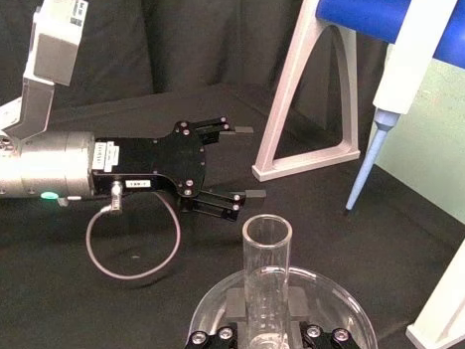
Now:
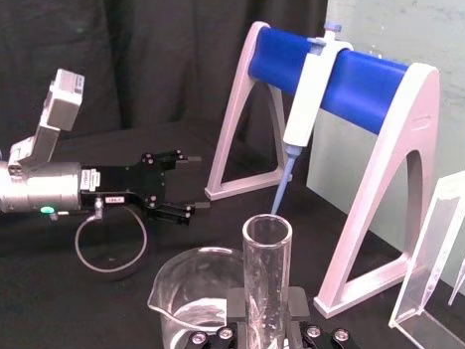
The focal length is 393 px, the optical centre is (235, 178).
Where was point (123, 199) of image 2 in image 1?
[150, 183]
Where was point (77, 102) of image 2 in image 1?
[75, 41]
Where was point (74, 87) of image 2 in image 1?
[70, 15]
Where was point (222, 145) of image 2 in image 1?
[276, 112]
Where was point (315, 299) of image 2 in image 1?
[409, 329]
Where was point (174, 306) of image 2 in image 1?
hidden
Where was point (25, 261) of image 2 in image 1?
[30, 254]
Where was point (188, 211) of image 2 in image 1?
[236, 201]
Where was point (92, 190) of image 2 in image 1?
[108, 170]
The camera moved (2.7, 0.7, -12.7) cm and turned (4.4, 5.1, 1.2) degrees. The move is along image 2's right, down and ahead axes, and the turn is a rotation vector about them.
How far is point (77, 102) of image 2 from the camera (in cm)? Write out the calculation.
In image 1: (75, 41)
Lens distortion: small
Without the rotation = (75, 41) rotated by (-4.4, -5.1, -1.2) degrees = (34, 73)
Disparity in x = 34 − 77 = -43 px
Pixels from centre = 34 − 235 = -201 px
Depth = (focal length × move right − pixels from centre × move ahead) ÷ disparity = (393 × 2.7 − (-201) × (-12.7)) ÷ (-43) = (1061.1 − 2552.7) ÷ (-43) = -1491.6 ÷ (-43) = 34.7 cm
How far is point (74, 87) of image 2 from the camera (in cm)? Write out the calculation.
In image 1: (70, 15)
Lens distortion: small
Without the rotation = (70, 15) rotated by (-4.4, -5.1, -1.2) degrees = (29, 47)
Disparity in x = 29 − 74 = -45 px
Pixels from centre = 29 − 235 = -206 px
Depth = (focal length × move right − pixels from centre × move ahead) ÷ disparity = (393 × 2.7 − (-206) × (-12.7)) ÷ (-45) = (1061.1 − 2616.2) ÷ (-45) = -1555.1 ÷ (-45) = 34.6 cm
